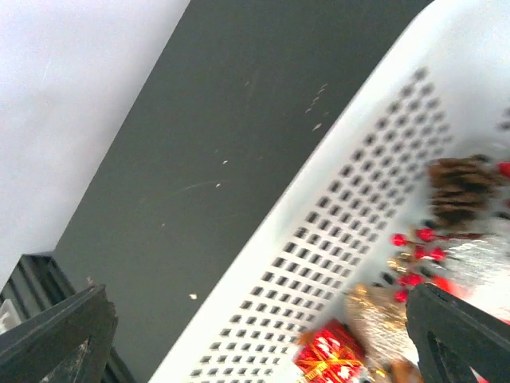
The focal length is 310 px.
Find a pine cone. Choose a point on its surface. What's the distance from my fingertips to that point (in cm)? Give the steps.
Where the fingertips would meet: pixel (260, 301), depth ~ 9.6 cm
Pine cone: pixel (464, 183), depth ~ 19.0 cm
Forward = object depth - fingertip depth = 19.0 - 9.6 = 9.4 cm
Right of the fingertips ~ 12.8 cm
Down from the fingertips ~ -3.9 cm
Straight-line distance = sqrt(forward**2 + right**2 + down**2) = sqrt(9.4**2 + 12.8**2 + (-3.9)**2) = 16.4 cm
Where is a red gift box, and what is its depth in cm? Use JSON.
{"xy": [331, 357], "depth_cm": 19.2}
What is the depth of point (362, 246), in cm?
21.4
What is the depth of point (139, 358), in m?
0.324
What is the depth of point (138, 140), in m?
0.413
